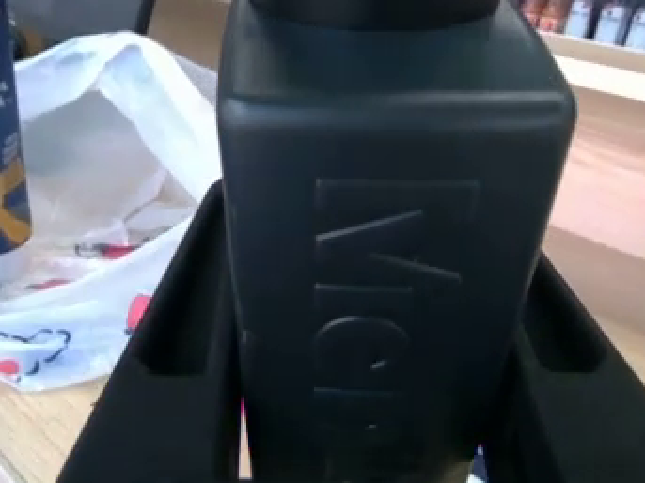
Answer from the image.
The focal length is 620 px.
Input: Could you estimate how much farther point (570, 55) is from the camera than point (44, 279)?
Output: roughly 8.2 cm
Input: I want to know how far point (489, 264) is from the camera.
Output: roughly 6.6 cm
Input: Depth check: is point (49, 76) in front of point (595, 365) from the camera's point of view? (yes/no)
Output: no
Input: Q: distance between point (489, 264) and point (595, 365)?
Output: roughly 2.7 cm
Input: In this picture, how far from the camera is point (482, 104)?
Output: roughly 5.5 cm
